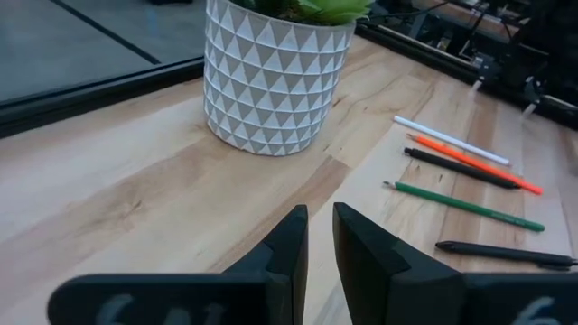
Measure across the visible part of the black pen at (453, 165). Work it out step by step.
Physical size: about 14.5 cm
Edges: (404, 149), (518, 187)
Apparent size = sqrt((518 - 404)^2 + (187 - 149)^2) = 120 px
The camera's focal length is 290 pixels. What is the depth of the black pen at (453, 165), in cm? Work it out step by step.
Depth = focal length * physical size / apparent size = 290 * 14.5 / 120 = 35.0 cm
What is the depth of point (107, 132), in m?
0.263
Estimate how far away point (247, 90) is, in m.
0.244
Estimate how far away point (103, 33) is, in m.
2.236
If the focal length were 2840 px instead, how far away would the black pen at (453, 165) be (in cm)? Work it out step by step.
Depth = focal length * physical size / apparent size = 2840 * 14.5 / 120 = 343.2 cm
